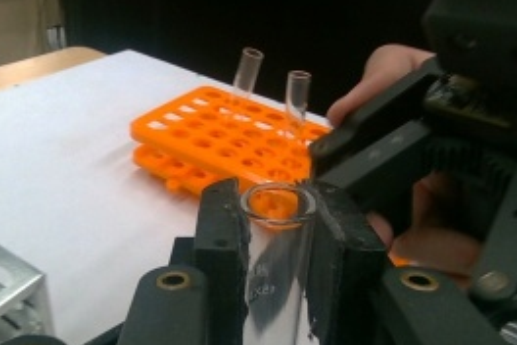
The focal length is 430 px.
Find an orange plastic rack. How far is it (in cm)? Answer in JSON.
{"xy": [214, 136], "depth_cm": 36.1}
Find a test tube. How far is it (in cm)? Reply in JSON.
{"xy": [277, 204], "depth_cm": 10.0}
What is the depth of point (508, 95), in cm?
13.2
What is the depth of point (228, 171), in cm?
31.7
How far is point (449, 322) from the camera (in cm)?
6.2
